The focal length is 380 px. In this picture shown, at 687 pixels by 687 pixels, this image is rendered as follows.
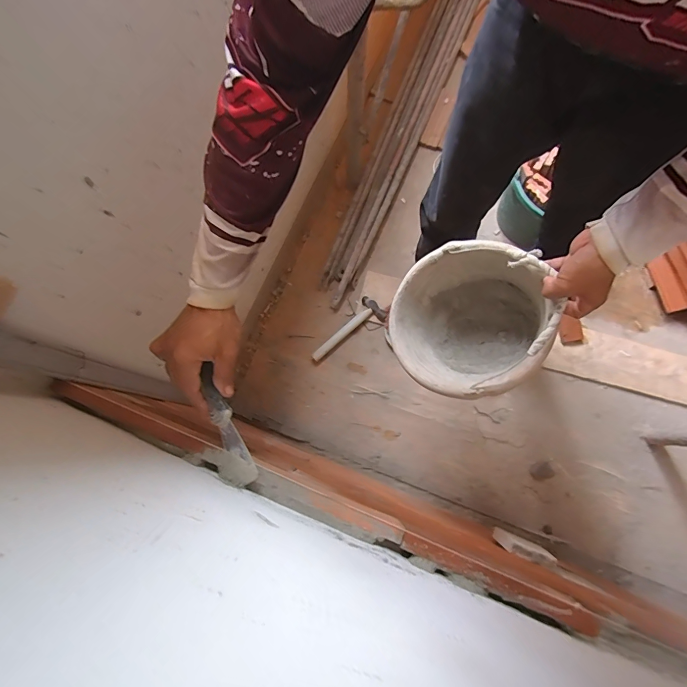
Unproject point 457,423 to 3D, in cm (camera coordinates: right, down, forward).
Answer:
(33.1, 23.1, 109.0)

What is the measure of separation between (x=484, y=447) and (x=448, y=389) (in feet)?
1.824

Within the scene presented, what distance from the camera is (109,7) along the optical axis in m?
0.377

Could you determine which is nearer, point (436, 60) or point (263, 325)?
point (263, 325)

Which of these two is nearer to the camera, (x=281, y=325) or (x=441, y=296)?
(x=441, y=296)

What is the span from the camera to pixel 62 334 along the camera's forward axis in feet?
1.513

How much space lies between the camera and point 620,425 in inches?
43.17

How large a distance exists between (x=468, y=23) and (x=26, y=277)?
5.448 ft

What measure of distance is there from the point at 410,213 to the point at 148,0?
0.963 meters

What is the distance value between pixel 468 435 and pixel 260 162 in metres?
0.938

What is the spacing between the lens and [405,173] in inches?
49.33

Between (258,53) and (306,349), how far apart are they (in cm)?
84.8

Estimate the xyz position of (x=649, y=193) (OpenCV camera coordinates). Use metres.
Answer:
(0.326, -0.160, 0.402)

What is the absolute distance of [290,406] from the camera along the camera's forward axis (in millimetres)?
1074

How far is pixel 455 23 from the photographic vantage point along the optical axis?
1.343 m

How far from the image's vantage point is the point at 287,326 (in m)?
1.137

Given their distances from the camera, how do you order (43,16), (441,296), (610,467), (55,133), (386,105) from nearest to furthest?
(43,16) < (55,133) < (441,296) < (610,467) < (386,105)

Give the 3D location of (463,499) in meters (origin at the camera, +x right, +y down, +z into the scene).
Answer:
(0.332, 0.432, 1.045)

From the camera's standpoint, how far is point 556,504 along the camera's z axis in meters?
1.044

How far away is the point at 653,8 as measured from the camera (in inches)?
9.85

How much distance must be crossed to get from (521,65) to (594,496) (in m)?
1.080

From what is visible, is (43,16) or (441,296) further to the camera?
(441,296)

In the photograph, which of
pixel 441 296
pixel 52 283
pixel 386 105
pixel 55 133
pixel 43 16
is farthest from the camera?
pixel 386 105
